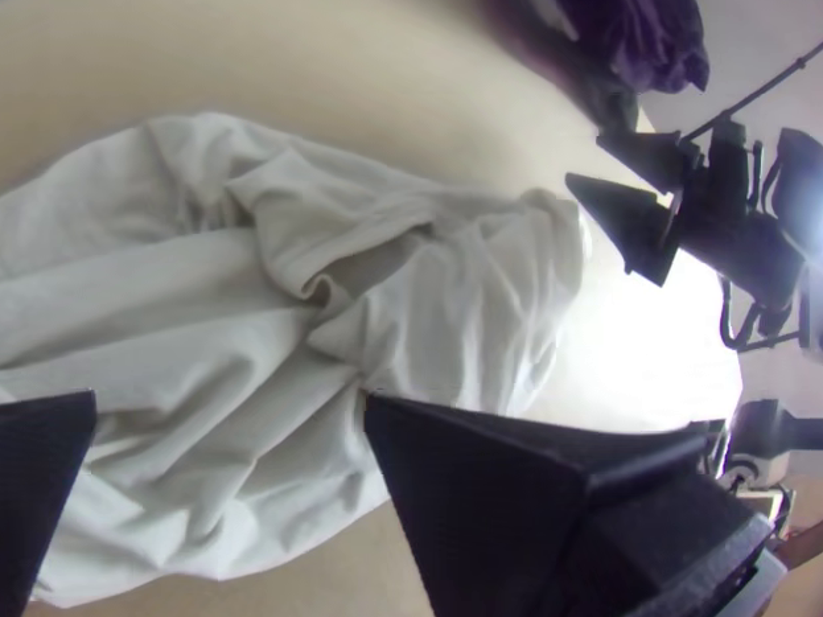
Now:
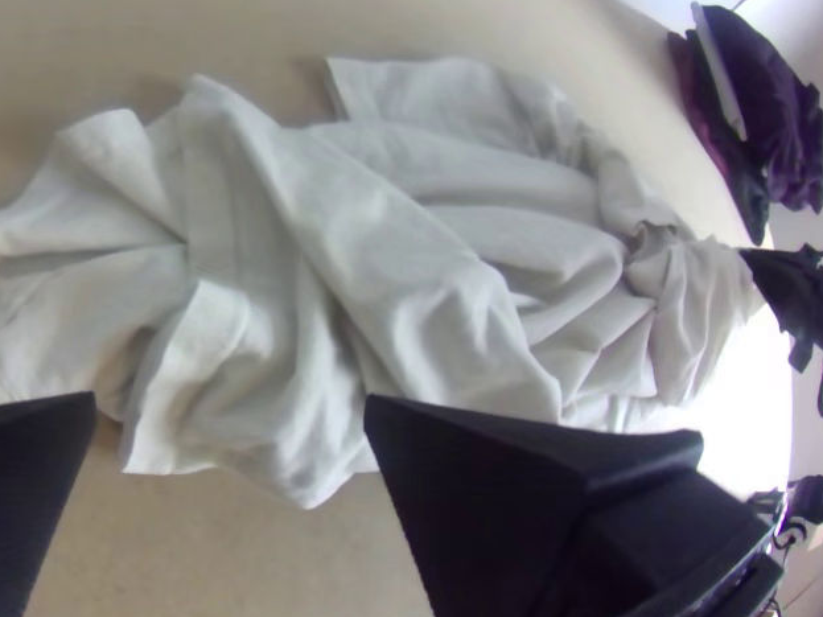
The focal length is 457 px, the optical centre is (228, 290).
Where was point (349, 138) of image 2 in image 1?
out of view
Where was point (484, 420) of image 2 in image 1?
on the gripper
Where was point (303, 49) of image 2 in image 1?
out of view
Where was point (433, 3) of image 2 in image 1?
[71, 75]
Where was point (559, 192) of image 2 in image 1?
[208, 269]
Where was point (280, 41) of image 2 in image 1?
out of view
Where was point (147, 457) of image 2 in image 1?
out of view
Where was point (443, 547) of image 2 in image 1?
on the gripper
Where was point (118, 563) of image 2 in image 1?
out of view
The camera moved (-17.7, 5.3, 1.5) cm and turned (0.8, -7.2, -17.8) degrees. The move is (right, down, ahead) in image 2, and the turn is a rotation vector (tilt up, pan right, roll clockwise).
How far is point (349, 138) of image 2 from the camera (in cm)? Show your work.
In image 1: out of view, so can't triangulate
Depth ≈ 21.3 cm
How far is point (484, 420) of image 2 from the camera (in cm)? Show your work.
In image 1: it moves with the camera, so can't triangulate
Depth ≈ 6.8 cm
